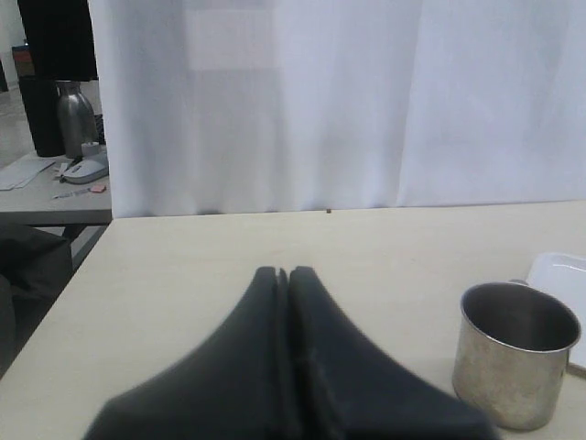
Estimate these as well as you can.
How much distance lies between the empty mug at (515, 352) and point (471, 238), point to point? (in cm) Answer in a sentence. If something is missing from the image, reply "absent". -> distance from the empty mug at (515, 352) to point (471, 238) is roughly 30.3 cm
